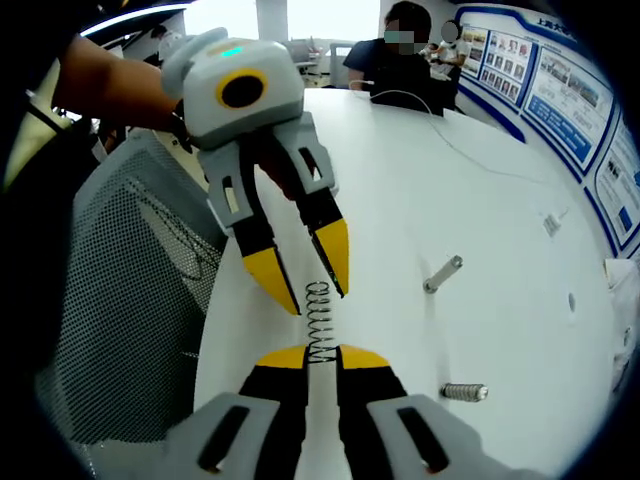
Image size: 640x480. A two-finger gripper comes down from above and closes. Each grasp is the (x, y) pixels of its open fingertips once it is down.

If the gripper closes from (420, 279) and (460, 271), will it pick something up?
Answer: Yes

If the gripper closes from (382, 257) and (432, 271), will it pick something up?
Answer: No

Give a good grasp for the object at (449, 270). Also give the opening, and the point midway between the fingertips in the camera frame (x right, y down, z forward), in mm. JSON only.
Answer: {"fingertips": [[427, 275], [454, 275]], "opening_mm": 32, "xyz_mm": [113, 28, 178]}

